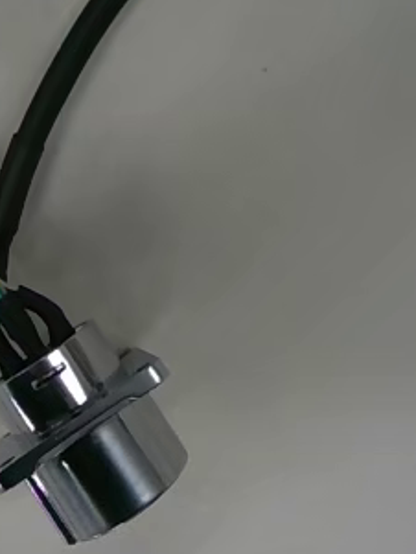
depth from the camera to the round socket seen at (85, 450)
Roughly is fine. That's 12 centimetres.
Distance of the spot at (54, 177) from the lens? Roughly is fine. Estimated at 13 centimetres.
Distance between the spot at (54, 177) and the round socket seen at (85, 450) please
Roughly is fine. Roughly 5 centimetres.
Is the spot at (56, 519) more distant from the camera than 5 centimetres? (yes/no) yes
